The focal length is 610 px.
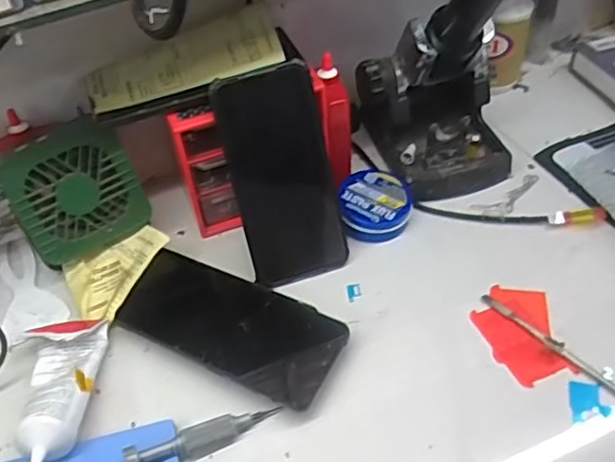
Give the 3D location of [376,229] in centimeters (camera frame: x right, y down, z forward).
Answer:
(5.6, -0.1, 50.6)

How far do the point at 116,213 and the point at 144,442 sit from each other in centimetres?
19.2

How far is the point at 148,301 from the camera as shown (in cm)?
46.9

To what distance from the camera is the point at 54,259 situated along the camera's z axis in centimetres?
48.7

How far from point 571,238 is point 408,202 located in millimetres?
133

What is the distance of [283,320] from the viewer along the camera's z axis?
17.68 inches

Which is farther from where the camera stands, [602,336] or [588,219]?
[588,219]

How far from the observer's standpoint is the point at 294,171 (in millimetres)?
473

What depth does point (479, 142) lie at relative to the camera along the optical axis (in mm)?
587

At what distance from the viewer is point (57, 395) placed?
1.305 feet

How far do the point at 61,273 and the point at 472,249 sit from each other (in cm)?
34.5

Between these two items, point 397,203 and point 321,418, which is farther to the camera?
point 397,203

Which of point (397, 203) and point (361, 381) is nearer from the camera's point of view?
point (361, 381)

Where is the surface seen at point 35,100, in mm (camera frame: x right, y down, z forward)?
(-229, -110, 505)

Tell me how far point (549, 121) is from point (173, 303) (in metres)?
0.400

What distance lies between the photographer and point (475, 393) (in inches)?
16.81

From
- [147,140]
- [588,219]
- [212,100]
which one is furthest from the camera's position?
[147,140]

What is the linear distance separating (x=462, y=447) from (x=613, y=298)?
16.9 cm

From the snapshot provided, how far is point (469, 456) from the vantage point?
1.302 feet

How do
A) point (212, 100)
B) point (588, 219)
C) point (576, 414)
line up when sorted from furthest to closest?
1. point (588, 219)
2. point (212, 100)
3. point (576, 414)

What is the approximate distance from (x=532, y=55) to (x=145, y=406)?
53.8cm

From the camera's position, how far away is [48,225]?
0.479 metres

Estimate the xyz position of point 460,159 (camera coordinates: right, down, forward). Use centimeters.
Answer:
(13.8, -6.5, 56.3)
